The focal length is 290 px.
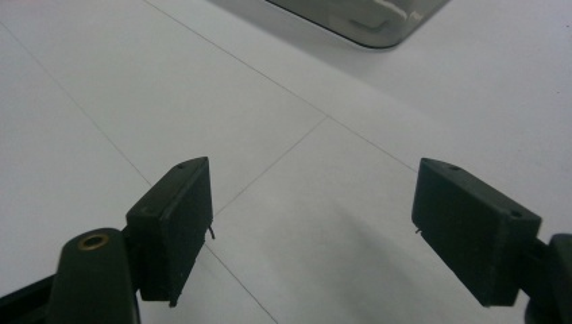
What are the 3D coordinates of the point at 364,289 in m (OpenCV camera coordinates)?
(0.032, 0.051, 0.116)

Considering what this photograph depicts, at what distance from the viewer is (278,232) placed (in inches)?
5.12

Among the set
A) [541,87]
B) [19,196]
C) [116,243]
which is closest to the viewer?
[116,243]

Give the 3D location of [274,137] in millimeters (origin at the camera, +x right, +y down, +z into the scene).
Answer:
(-6, -13, 159)

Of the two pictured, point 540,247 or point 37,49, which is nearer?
point 540,247

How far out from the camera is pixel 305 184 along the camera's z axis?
143 millimetres

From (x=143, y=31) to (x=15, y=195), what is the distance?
5.39 inches

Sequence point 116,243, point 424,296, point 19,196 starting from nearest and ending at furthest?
point 116,243
point 424,296
point 19,196

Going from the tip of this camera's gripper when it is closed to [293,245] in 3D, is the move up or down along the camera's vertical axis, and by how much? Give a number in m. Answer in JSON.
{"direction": "down", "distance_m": 0.030}

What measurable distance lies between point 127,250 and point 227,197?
0.076 meters

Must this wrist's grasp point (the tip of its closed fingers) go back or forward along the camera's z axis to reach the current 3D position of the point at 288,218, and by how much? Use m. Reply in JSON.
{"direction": "forward", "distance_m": 0.021}

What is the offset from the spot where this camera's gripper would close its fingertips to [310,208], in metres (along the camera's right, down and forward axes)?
(0.003, 0.015, 0.023)

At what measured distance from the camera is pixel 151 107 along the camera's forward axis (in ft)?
0.571

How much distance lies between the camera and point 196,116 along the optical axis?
0.169 meters

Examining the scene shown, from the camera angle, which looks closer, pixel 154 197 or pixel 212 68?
pixel 154 197

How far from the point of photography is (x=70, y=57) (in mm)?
203

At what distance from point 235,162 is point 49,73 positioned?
0.494ft

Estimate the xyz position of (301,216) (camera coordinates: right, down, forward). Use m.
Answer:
(0.007, 0.025, 0.134)

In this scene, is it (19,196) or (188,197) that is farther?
(19,196)

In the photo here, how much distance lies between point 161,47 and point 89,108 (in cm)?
6.4

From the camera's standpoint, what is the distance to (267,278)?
0.393ft

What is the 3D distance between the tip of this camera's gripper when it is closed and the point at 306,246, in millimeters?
33

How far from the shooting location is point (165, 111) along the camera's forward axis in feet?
0.563

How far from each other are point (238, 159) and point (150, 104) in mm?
70

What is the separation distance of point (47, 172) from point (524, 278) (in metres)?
0.197

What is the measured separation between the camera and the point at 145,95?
180 mm

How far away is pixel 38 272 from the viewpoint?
0.124 meters
